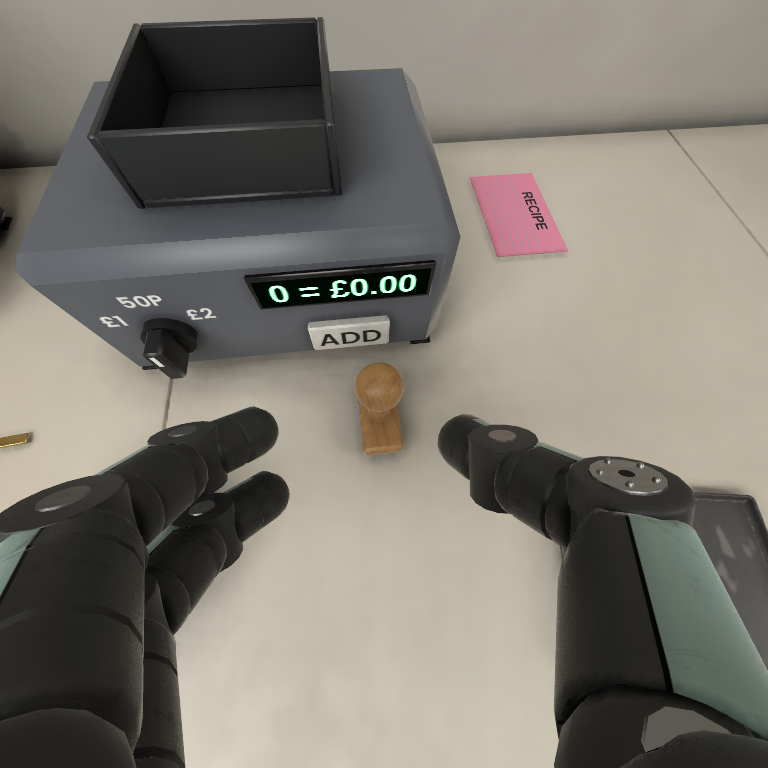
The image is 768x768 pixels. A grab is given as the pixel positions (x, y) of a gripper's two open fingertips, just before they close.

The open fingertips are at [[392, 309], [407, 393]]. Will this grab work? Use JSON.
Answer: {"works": false, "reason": "finger_hits_object"}

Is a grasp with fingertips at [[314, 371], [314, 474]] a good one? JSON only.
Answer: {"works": false, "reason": "misses"}

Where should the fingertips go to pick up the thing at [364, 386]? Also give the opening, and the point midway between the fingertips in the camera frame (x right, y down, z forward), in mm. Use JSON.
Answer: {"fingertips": [[341, 398], [416, 398]], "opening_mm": 51, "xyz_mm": [-3, 10, 234]}

